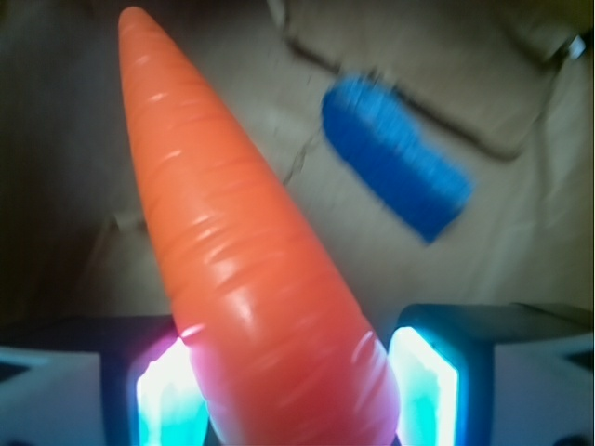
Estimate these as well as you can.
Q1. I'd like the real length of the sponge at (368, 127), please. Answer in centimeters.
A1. 6.9cm

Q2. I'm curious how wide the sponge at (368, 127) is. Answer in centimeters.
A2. 3.0cm

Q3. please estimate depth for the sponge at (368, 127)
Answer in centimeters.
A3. 11.8cm

